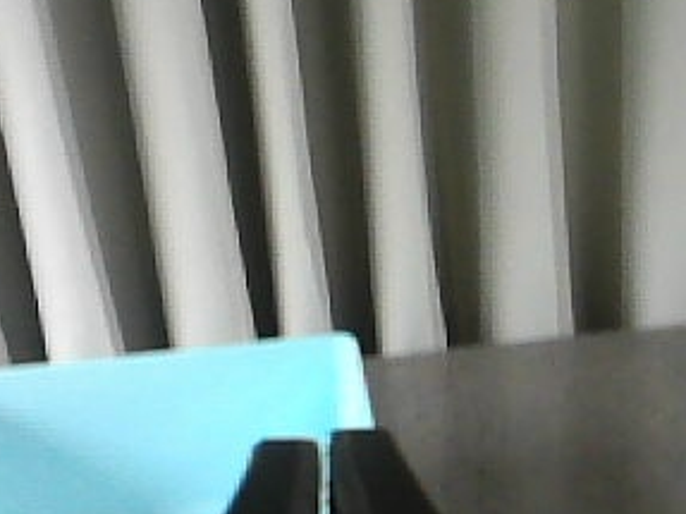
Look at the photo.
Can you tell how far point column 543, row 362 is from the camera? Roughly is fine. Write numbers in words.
Eighty centimetres
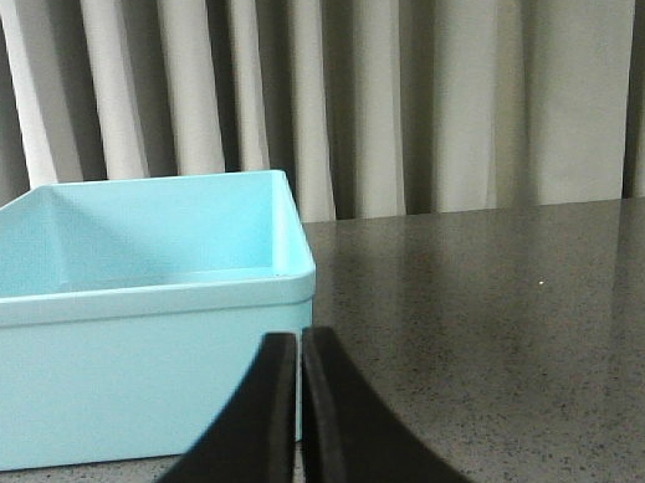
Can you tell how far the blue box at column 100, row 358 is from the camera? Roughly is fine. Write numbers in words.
Thirty-one centimetres
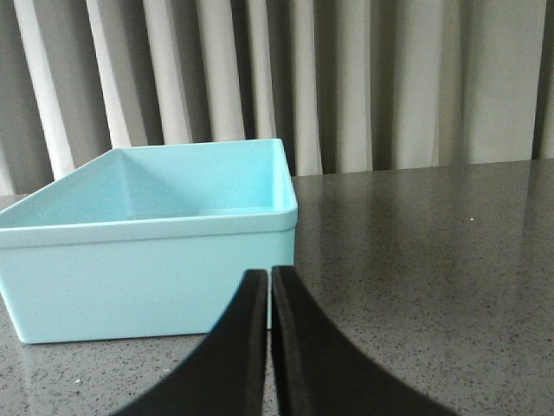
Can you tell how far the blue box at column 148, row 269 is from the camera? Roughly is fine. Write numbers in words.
Thirty-one centimetres
